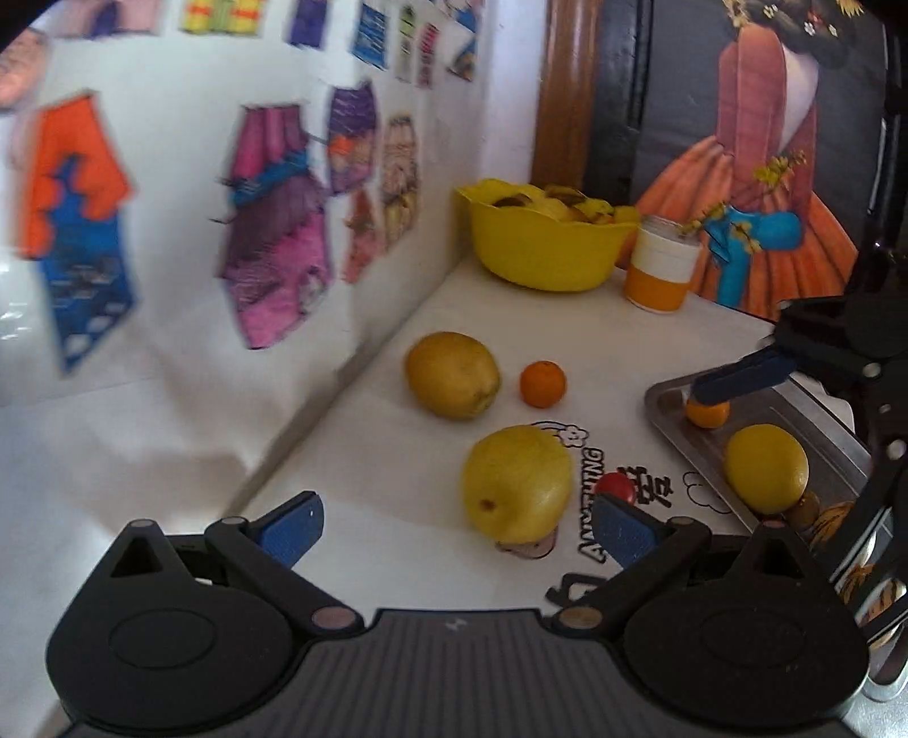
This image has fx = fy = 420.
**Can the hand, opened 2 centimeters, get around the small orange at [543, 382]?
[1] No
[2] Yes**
1

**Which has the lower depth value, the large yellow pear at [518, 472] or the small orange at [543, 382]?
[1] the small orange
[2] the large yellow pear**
2

